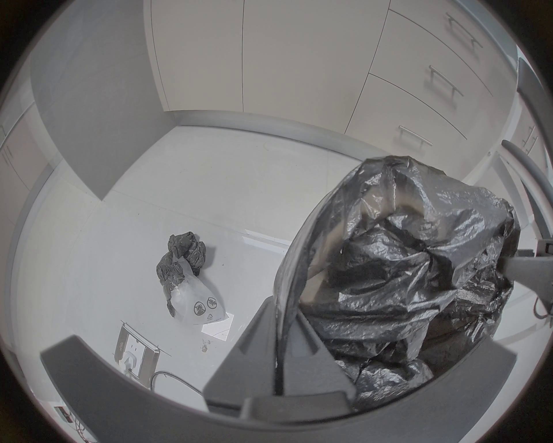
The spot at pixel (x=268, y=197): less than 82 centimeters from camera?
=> yes
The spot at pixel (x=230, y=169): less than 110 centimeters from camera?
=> yes
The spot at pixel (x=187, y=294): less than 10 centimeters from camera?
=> no
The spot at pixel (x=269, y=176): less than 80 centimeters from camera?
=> yes
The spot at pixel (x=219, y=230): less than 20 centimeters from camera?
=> no
